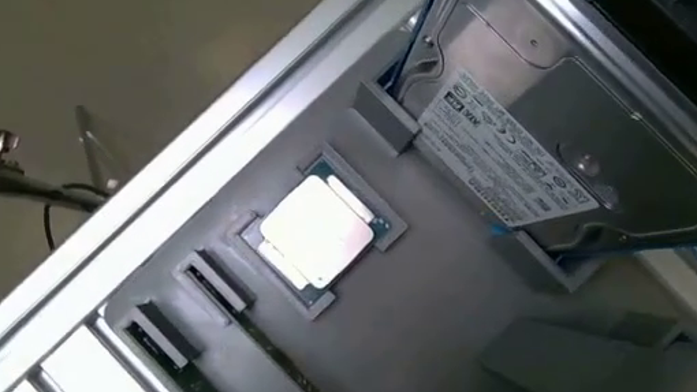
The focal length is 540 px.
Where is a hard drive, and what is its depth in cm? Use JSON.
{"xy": [544, 114], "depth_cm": 15.1}
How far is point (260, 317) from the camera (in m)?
0.260
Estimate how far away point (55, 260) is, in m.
0.269
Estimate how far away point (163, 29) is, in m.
1.139
